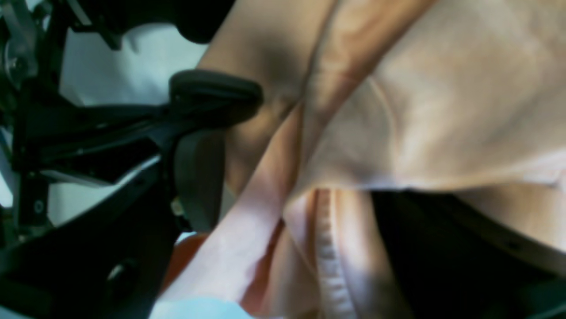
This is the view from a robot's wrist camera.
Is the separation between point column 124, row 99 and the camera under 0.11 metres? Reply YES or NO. NO.
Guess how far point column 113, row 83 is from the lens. Around 0.187 metres.
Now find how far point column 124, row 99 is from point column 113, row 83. Around 0.015 metres.
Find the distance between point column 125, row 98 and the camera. Around 0.188 metres.
